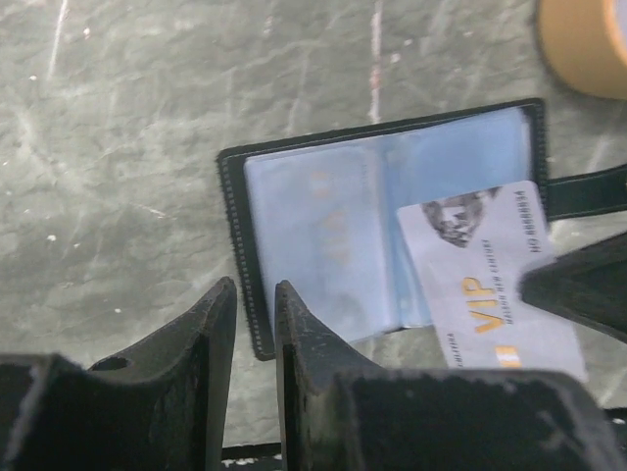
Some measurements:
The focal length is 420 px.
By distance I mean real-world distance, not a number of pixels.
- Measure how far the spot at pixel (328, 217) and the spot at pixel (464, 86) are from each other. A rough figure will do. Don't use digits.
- Nine centimetres
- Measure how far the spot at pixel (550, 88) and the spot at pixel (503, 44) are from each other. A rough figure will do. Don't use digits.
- Three centimetres
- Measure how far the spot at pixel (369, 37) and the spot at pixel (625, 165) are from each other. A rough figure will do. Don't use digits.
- Fourteen centimetres
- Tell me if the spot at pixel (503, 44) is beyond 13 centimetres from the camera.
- Yes
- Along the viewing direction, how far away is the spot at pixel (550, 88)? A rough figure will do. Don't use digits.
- Twenty-two centimetres
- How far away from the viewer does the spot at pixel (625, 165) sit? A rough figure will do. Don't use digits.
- Twenty-two centimetres
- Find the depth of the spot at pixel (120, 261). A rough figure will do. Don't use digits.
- Nineteen centimetres
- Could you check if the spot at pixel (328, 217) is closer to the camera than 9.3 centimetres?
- No
